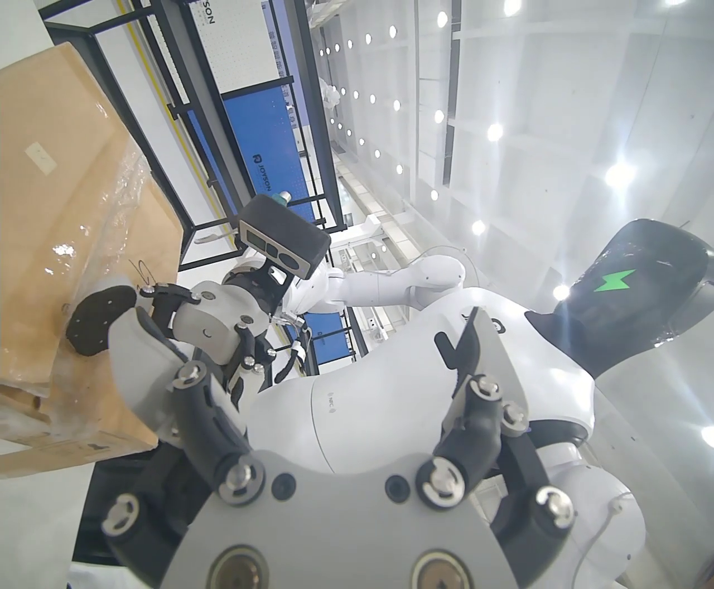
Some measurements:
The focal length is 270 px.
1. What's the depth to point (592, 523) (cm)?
25.7 cm
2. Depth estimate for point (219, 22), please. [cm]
198.1 cm
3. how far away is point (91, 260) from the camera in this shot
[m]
0.198 m
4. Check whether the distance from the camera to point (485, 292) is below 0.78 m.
Yes
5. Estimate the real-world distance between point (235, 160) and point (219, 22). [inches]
76.0 in
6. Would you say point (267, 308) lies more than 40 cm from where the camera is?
No
